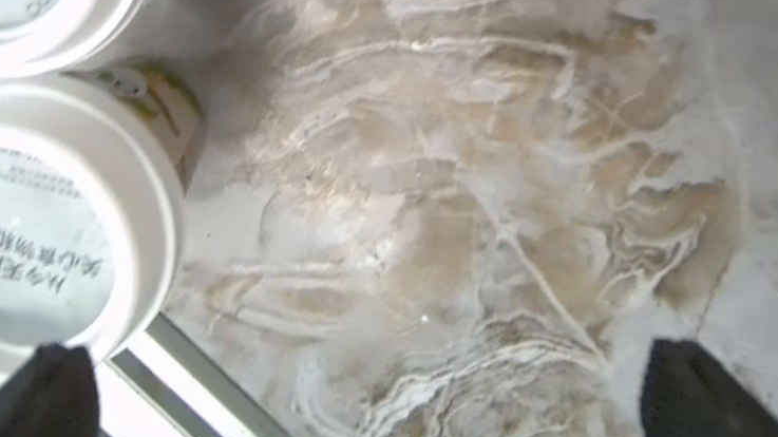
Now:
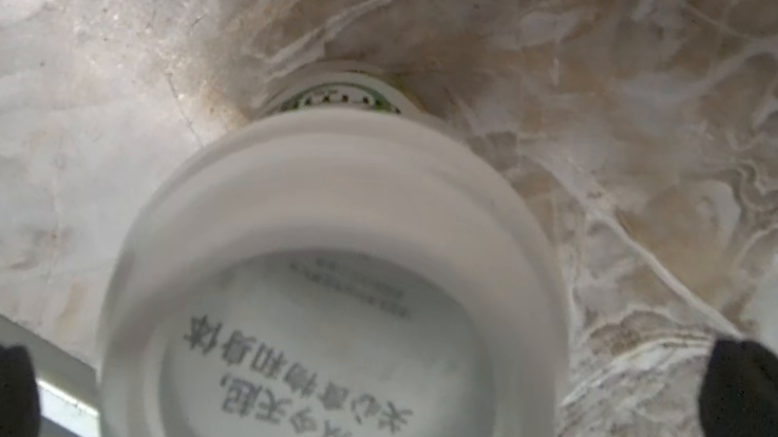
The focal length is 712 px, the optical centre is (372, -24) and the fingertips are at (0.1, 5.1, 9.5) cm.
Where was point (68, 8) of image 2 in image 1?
[159, 7]
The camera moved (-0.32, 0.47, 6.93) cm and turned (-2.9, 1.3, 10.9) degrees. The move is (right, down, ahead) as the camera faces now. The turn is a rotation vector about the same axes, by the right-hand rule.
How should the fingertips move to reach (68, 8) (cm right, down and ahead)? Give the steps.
Match in image 1: (159, 7)
Lens distortion: small
Without the rotation = (159, 7) rotated by (2.9, -1.3, -10.9) degrees = (148, 13)
Shift in x = 148 - 68 = 80 px
Pixels from centre = 148 - 372 = -224 px
Depth = (focal length × move right - pixels from centre × move ahead) / shift = (712 × (-0.32) - (-224) × 6.93) / 80 = (-227.84 - (-1552.32)) / 80 = 1324.48 / 80 = 16.6 cm
Right of the camera = (x - centre x) × depth / focal length = (68 - 372) × 16.6 / 712 = -7.1 cm
Down from the camera = (y - centre y) × depth / focal length = (8 - (-24)) × 16.6 / 712 = 0.7 cm
Offset = (right, down, depth) - fingertips = (-7.1, 0.7, 16.6) - (0.1, 5.1, 9.5) = (-7.2, -4.4, 7.1) cm
If I closed now, would that point be between the fingertips? no
